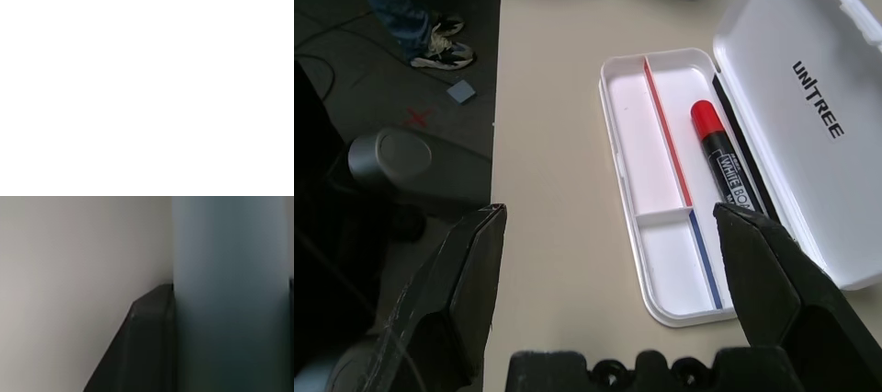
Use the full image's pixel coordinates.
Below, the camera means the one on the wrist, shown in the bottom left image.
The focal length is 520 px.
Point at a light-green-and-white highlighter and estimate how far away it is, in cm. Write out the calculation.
Location: (228, 254)
Opposite edges: (176, 307), (289, 304)
Size in pixels = sqrt((289 - 176)^2 + (307 - 304)^2) = 113 px
True size: about 2.3 cm
Depth = focal length * true size / size in pixels = 520 * 2.3 / 113 = 10.6 cm
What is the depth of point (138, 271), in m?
0.120
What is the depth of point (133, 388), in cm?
8.2
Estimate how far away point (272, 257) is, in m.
0.107
